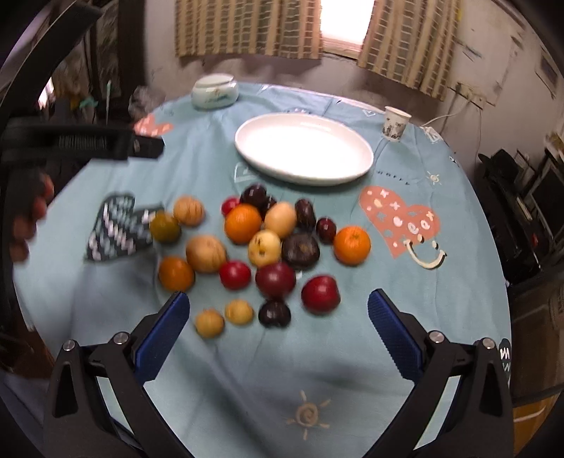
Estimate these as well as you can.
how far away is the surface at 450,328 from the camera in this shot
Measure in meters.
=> It's 0.195m away.
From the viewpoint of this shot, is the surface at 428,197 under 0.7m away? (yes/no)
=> Yes.
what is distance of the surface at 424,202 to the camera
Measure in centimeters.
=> About 33.0cm from the camera.
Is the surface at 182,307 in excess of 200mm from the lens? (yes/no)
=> No.
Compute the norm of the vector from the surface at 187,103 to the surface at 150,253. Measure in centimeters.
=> roughly 52.1cm
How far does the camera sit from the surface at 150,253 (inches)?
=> 9.3in or so.
